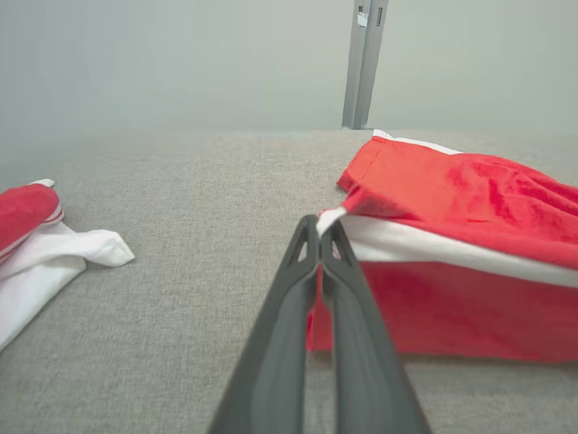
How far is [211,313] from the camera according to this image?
190 mm

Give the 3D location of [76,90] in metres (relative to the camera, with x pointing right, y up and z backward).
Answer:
(-0.460, 0.276, -0.641)

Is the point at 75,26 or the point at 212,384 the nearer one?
the point at 212,384

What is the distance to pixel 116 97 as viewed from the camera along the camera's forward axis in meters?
0.66

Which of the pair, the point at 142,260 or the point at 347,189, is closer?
the point at 142,260

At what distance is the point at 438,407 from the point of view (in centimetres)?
15.0

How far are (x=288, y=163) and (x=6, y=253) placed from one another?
24.0 centimetres

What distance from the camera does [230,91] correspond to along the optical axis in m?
0.66

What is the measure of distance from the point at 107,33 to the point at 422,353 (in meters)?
0.74

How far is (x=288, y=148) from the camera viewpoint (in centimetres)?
35.6

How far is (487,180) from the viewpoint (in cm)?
29.8

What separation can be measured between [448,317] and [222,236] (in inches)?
6.59

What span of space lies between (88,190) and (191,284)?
172 millimetres

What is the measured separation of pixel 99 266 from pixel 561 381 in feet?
1.01

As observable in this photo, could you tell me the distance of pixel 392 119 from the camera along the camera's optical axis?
2.422 ft

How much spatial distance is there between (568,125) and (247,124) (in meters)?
0.91

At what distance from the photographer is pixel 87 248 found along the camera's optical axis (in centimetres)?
20.2

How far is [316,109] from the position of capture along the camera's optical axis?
0.70m

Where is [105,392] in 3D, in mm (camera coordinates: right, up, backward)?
(-96, -92, -159)

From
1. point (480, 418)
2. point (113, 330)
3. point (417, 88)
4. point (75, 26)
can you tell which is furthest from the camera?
point (417, 88)

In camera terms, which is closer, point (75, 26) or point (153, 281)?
point (153, 281)

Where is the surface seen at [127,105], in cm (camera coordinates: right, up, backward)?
(-36.2, 25.2, -66.7)

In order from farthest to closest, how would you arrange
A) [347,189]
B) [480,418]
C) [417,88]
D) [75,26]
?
[417,88], [75,26], [347,189], [480,418]
